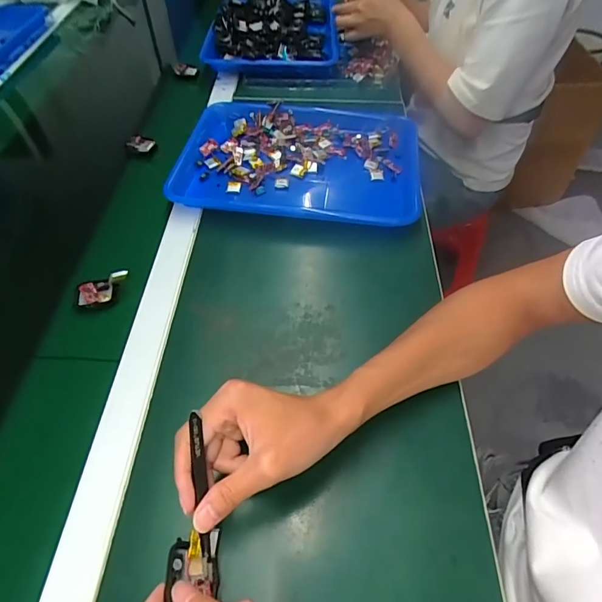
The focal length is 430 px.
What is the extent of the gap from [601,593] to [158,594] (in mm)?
319

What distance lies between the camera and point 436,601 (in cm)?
31.4

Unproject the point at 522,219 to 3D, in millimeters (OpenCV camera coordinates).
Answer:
(795, -294, 1535)

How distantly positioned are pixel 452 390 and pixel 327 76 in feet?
2.08

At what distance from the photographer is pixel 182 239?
21.45 inches

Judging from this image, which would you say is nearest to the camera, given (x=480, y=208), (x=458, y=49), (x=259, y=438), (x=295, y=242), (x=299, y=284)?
(x=259, y=438)

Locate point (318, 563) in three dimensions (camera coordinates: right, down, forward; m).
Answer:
(0.014, 0.203, 0.330)

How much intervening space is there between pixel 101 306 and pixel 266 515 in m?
0.29

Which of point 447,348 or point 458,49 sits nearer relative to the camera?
point 447,348

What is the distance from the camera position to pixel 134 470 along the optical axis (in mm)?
370

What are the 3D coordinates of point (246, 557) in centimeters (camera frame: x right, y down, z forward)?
(-4.2, 20.0, 33.2)

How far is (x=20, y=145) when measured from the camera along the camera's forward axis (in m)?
2.16

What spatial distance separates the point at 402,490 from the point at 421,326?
14.3 centimetres

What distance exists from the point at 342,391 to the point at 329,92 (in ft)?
2.05

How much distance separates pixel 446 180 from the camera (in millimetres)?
879

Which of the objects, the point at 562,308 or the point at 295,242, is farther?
the point at 295,242

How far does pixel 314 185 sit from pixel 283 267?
155mm

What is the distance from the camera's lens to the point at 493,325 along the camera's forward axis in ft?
1.29

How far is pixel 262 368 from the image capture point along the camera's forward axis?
427 millimetres

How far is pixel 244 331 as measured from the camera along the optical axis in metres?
0.45

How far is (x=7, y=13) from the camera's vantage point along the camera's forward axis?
0.93 metres

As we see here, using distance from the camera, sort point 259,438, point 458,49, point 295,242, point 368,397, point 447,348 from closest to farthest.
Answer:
point 259,438 < point 368,397 < point 447,348 < point 295,242 < point 458,49

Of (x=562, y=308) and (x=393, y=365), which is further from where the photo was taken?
(x=562, y=308)
